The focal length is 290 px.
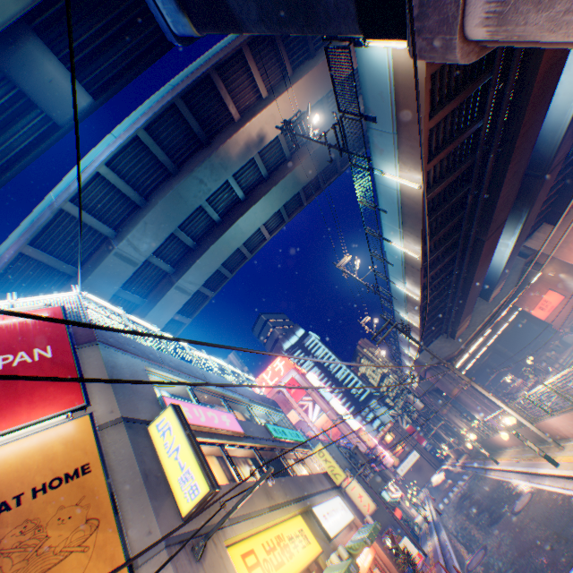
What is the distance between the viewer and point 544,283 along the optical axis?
1282 inches

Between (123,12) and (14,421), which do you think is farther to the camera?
(123,12)

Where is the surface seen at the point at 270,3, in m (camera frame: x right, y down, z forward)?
(-0.52, -9.43, 9.53)

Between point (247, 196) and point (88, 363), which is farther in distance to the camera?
point (247, 196)

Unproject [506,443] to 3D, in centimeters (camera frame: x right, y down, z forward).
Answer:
(1600, 1144, 2086)

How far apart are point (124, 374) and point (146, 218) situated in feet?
43.5

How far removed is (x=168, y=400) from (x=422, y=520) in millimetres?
33233

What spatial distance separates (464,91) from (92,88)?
1894cm

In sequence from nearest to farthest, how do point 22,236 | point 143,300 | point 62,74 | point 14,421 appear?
point 14,421 → point 62,74 → point 22,236 → point 143,300

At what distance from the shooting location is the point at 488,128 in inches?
452

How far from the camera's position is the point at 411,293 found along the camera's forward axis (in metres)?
19.9

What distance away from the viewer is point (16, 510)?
5.24 metres

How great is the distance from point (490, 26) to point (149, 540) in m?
12.1

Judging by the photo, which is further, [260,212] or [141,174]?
[260,212]

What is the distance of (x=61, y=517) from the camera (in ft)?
17.4

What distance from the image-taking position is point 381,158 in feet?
39.6

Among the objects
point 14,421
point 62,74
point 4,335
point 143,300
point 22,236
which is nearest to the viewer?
point 14,421

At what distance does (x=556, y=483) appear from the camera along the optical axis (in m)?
11.2

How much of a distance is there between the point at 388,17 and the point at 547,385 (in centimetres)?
1323

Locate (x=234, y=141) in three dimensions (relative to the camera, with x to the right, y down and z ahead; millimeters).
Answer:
(-3642, -10117, 19922)

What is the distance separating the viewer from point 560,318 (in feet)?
114

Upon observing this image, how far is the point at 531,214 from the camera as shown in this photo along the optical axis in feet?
65.6

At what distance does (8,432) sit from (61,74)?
58.2 feet
